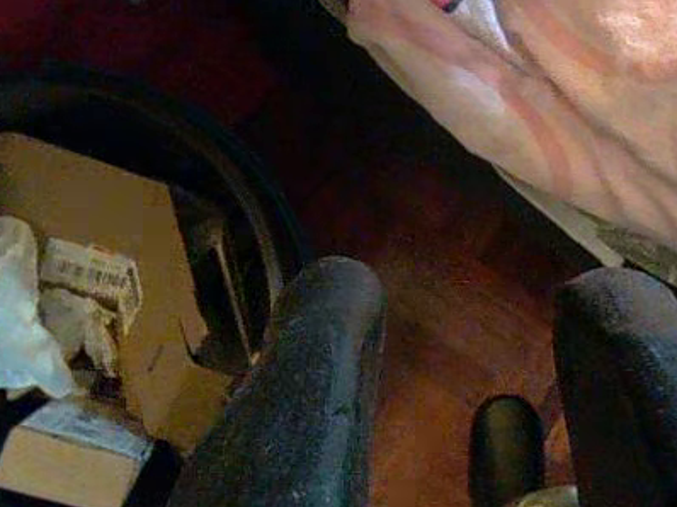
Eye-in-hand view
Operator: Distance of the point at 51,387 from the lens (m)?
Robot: 0.528
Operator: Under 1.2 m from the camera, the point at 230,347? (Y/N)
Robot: Y
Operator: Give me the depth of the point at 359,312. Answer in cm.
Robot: 8.6
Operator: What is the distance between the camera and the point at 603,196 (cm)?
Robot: 33.7
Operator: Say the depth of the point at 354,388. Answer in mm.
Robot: 71
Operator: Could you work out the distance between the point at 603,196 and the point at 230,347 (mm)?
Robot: 268
